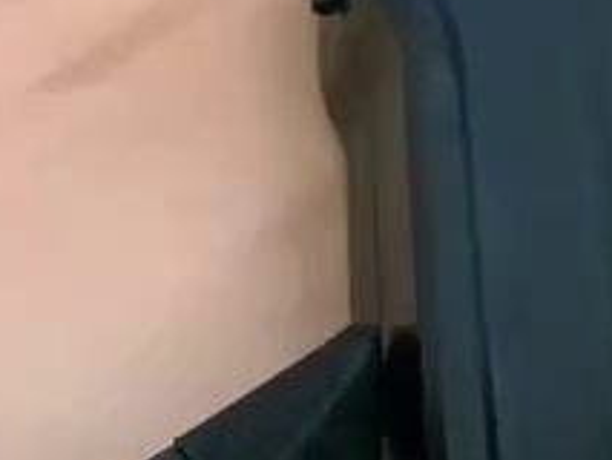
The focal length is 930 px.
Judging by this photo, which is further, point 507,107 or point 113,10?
point 113,10

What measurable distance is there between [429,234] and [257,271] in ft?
0.117

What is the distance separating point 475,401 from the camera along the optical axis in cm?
9.0

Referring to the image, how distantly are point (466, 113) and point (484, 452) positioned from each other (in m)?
0.036

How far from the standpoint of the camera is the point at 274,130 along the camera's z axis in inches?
5.22

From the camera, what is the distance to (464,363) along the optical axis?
0.091m

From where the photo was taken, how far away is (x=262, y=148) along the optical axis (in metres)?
0.132

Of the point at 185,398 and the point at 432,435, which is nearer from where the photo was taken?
the point at 432,435

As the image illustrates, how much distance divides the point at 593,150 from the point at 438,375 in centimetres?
3.2

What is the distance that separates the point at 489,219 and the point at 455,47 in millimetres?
21

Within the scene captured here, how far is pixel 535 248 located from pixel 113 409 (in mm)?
54

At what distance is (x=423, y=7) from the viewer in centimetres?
10.4

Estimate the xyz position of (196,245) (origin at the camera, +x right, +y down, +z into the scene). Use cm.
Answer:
(-1.3, 0.2, 12.5)

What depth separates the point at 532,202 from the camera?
98 millimetres

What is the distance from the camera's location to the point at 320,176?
13.2 centimetres

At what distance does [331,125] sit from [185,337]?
0.037 m

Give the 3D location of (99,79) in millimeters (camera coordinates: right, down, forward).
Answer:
(-26, -20, 130)

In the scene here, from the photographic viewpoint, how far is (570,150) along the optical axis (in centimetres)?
10.1

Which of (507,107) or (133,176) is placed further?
(133,176)

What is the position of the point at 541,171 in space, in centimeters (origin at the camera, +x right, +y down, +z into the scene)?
(2.6, -0.6, 10.0)

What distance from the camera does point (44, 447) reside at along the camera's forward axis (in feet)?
0.371
